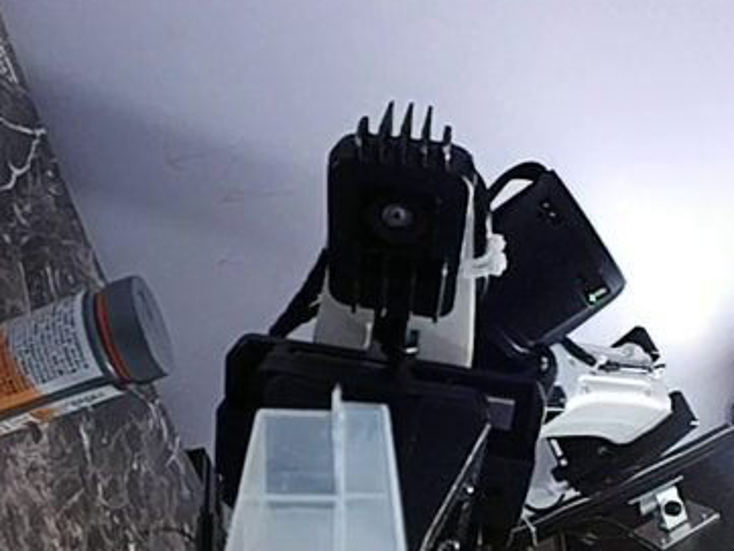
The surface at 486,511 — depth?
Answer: 211 mm.
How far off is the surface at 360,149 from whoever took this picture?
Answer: Roughly 163 mm.
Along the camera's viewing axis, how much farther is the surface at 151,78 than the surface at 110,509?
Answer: Roughly 225 mm farther from the camera.
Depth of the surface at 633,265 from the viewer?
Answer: Maybe 831 mm.
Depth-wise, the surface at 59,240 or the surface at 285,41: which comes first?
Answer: The surface at 59,240.
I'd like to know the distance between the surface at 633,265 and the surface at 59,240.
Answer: About 655 mm apart.
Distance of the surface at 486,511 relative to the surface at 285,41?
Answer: Around 586 mm.
